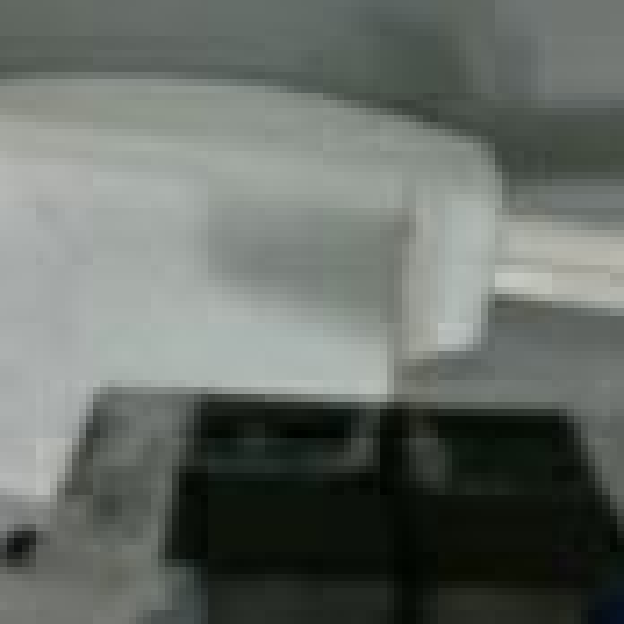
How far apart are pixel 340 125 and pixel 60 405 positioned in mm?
30

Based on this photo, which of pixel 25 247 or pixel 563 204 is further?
pixel 563 204

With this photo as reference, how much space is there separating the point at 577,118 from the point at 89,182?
0.044 meters

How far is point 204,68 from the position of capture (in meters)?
0.090

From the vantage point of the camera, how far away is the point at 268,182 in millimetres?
69

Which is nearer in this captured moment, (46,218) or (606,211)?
(46,218)

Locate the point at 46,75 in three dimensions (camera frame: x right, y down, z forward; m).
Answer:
(-0.022, -0.019, 0.090)

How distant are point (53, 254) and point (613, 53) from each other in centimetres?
4.9

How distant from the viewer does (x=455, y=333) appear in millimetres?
90

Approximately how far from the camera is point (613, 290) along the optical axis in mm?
89

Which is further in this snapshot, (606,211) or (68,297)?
(606,211)

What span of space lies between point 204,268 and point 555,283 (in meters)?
0.032

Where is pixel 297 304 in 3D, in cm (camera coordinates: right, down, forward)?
(-0.1, 0.0, 7.2)

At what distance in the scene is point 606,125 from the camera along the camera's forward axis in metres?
0.093

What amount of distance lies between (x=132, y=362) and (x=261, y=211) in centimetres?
1.6

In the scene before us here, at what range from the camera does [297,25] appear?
89mm

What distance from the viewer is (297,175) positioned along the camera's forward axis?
70 millimetres

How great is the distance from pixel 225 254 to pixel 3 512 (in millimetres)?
63

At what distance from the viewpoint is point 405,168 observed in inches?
3.04

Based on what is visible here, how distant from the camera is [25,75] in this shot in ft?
0.295

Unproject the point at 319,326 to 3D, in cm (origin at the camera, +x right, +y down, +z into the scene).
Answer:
(0.0, 0.1, 7.3)
